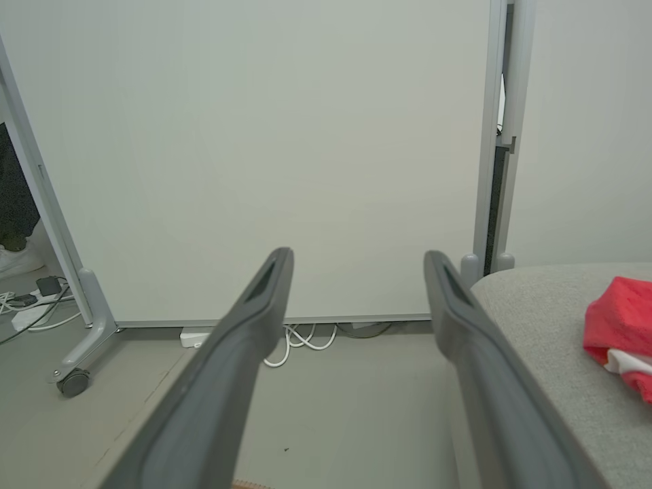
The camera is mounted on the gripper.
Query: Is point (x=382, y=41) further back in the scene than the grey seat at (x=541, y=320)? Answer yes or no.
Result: yes
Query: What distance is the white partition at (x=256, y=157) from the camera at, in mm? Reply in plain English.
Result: Looking through the camera, the white partition at (x=256, y=157) is about 724 mm away.
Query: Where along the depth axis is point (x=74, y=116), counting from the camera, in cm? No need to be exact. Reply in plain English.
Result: Relative to the camera, point (x=74, y=116) sits at a depth of 74 cm.
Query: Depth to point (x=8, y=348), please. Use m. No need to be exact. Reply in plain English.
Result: Point (x=8, y=348) appears at a camera distance of 1.05 m.
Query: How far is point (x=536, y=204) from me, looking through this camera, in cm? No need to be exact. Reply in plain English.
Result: Looking through the camera, point (x=536, y=204) is about 68 cm away.
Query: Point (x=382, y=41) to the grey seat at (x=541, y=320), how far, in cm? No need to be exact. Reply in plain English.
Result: From point (x=382, y=41) to the grey seat at (x=541, y=320) it is 54 cm.
